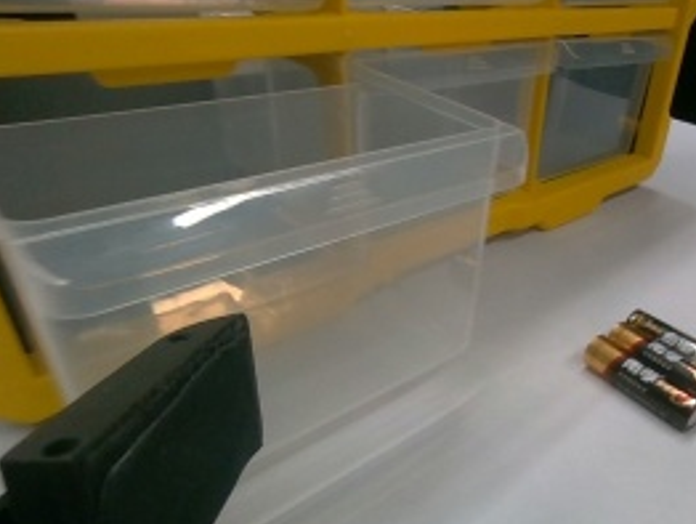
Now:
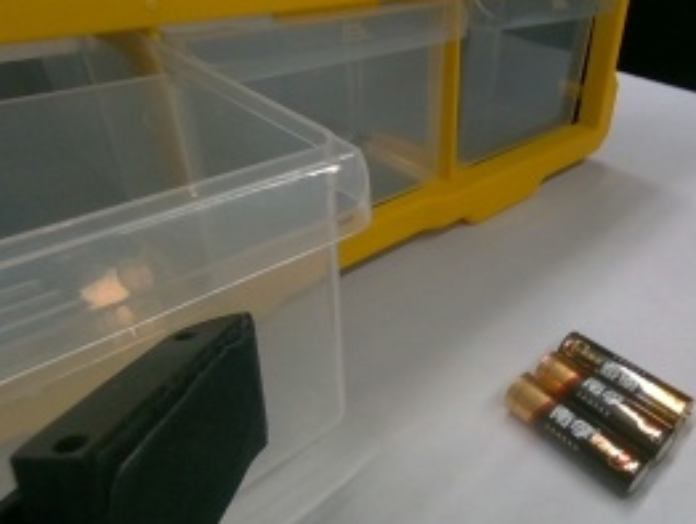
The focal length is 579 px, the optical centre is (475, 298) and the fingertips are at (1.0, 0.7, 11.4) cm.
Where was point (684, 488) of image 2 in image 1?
out of view
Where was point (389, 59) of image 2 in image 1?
[492, 88]
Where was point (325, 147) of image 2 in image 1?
[493, 129]
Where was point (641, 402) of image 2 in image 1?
out of view
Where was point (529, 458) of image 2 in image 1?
[605, 399]
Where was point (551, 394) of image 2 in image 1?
[622, 351]
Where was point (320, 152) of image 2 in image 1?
[488, 132]
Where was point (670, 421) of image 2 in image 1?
out of view
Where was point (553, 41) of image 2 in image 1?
[615, 84]
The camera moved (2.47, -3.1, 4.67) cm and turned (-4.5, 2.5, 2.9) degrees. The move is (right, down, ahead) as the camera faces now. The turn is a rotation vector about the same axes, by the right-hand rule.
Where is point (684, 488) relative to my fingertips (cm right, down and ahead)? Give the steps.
Match in image 1: out of view, so can't triangulate
Depth ≈ 17.7 cm
Right of the camera = (x - centre x) * depth / focal length = (684 - 475) * 17.7 / 579 = 6.4 cm
Down from the camera = (y - centre y) * depth / focal length = (488 - 298) * 17.7 / 579 = 5.8 cm
From the fingertips = (right, down, depth) - fingertips = (6.4, 5.8, 17.7) - (1.0, 0.7, 11.4) = (5.4, 5.1, 6.3) cm
If I closed now, would that point be between the fingertips? no
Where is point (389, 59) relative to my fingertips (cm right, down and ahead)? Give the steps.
Match in image 1: (492, 88)
Lens distortion: small
Without the rotation = (492, 88) rotated by (4.5, -2.5, -2.9) degrees = (455, 35)
Disparity in x = 455 - 389 = 66 px
Pixels from centre = 455 - 475 = -20 px
Depth = (focal length * move right - pixels from centre * move ahead) / disparity = (579 * 2.47 - (-20) * 4.67) / 66 = (1430.13 - (-93.4)) / 66 = 1523.53 / 66 = 23.1 cm
Right of the camera = (x - centre x) * depth / focal length = (389 - 475) * 23.1 / 579 = -3.4 cm
Down from the camera = (y - centre y) * depth / focal length = (59 - 298) * 23.1 / 579 = -9.5 cm
From the fingertips = (right, down, depth) - fingertips = (-3.4, -9.5, 23.1) - (1.0, 0.7, 11.4) = (-4.4, -10.2, 11.7) cm
If I closed now, would that point be between the fingertips? no
